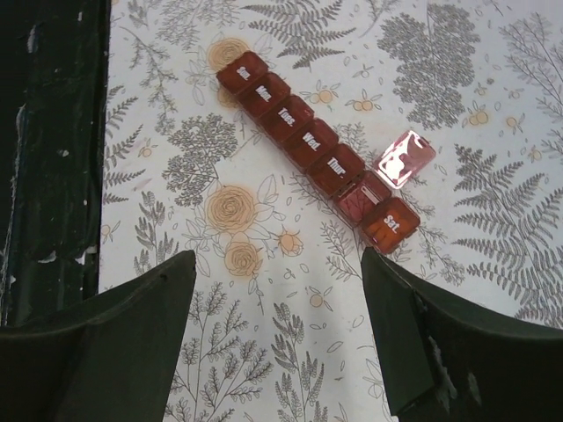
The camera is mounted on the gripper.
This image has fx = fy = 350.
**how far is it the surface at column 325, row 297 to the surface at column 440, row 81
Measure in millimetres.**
approx 210 millimetres

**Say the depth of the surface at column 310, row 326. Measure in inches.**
Its depth is about 9.9 inches.

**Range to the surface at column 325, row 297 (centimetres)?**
Looks like 25.7 centimetres.

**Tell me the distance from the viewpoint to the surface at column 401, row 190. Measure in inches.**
Its depth is about 10.8 inches.

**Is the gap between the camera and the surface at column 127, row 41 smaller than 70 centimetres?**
Yep

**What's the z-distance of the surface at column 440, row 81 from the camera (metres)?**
That's 0.298 metres.

